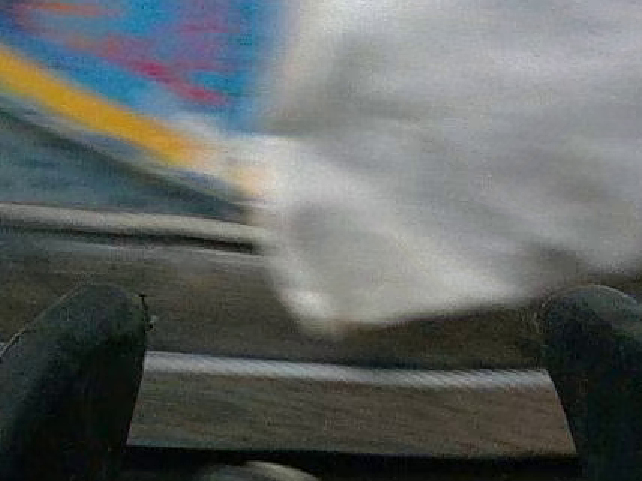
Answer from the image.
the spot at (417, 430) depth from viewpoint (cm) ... 34.0
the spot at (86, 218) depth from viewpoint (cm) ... 23.5
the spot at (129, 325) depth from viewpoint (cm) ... 8.7
